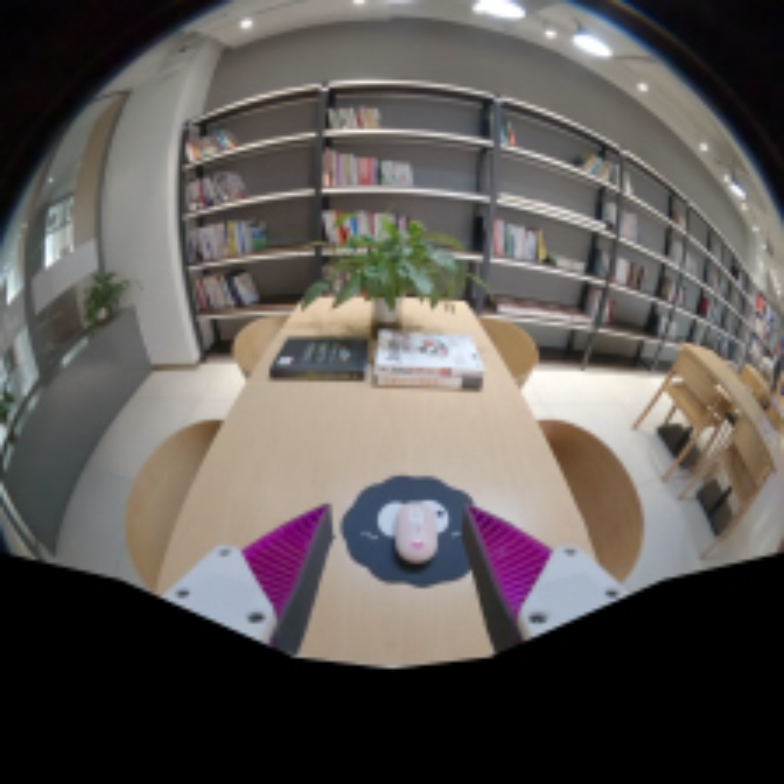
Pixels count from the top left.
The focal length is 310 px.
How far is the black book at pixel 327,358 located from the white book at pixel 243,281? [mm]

About 1790 millimeters apart.

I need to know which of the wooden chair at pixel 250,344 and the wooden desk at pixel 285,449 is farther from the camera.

The wooden chair sits farther back.

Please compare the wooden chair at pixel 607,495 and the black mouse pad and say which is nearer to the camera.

It's the black mouse pad.

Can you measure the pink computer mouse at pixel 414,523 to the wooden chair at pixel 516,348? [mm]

Just about 890 millimeters.

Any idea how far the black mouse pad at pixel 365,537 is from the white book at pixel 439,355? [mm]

Around 496 millimeters.

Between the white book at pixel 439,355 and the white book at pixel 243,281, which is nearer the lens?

the white book at pixel 439,355

